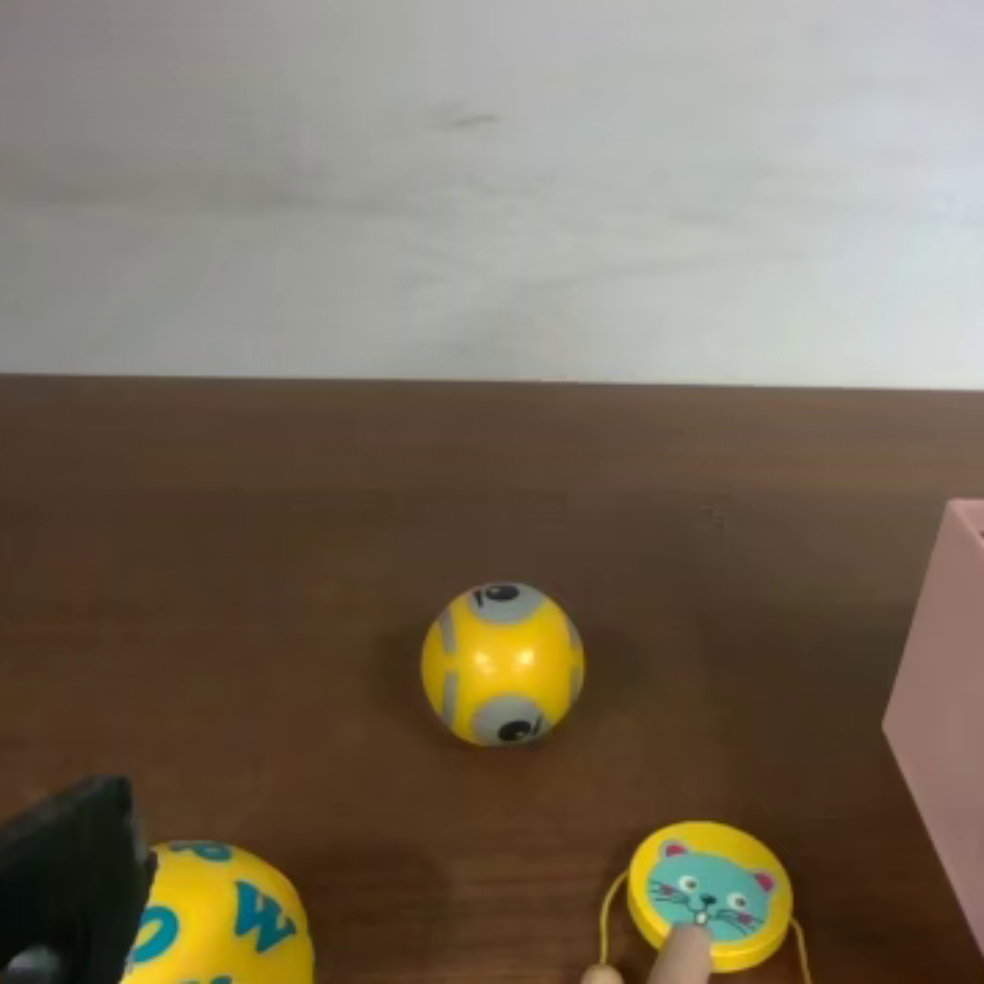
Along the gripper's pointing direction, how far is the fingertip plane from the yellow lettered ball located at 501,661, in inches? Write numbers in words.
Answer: Seven inches
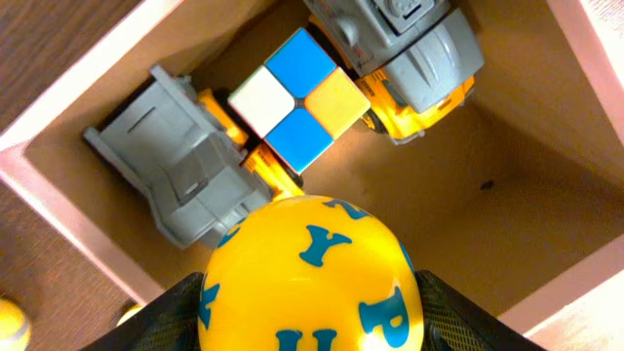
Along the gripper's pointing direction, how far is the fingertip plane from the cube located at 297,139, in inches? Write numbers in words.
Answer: Three inches
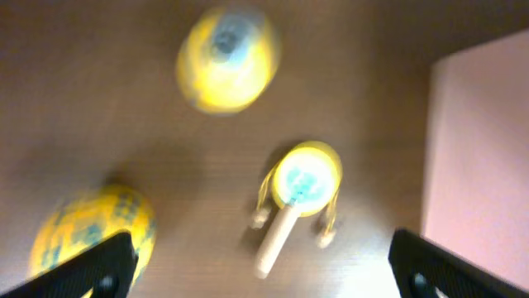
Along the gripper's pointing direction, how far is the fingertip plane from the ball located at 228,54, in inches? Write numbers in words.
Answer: Three inches
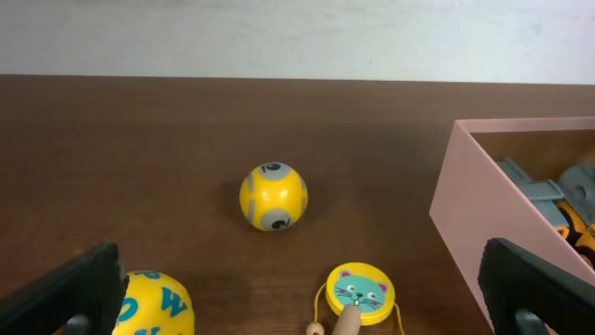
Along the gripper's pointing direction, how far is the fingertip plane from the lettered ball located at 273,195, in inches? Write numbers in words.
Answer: Seven inches
